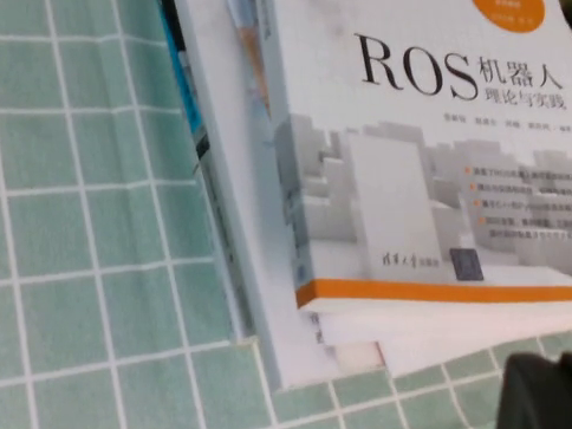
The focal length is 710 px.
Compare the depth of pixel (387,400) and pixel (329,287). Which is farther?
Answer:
Pixel (387,400) is more distant.
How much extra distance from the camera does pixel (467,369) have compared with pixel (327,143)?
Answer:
Just about 12.6 cm.
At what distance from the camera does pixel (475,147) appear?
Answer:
That's 35.1 cm.
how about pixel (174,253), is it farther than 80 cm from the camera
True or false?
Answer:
false
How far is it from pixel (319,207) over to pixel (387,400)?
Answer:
~16.1 cm
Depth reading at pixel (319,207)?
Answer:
Its depth is about 29.7 cm.
